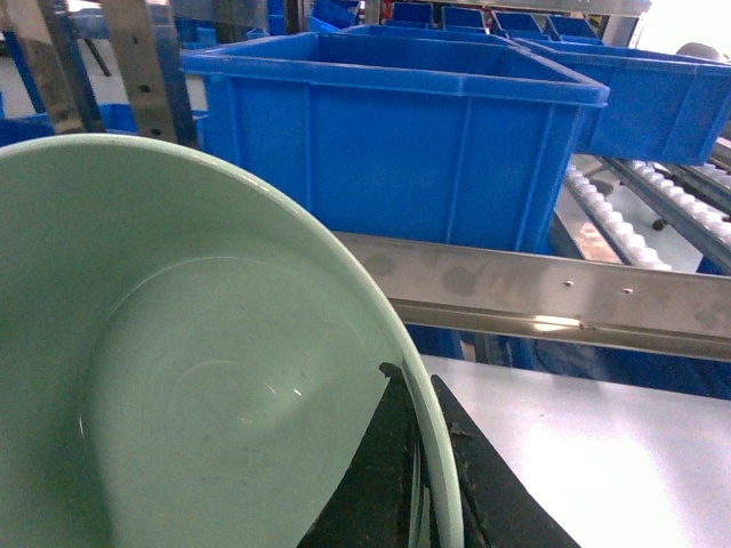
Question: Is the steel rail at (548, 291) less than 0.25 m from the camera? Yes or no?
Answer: no

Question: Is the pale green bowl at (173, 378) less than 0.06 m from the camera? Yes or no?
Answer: no

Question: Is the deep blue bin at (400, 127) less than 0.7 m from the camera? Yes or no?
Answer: yes

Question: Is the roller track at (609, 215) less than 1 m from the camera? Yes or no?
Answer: yes

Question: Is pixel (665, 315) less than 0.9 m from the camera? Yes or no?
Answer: yes

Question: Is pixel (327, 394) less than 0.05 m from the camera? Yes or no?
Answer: no

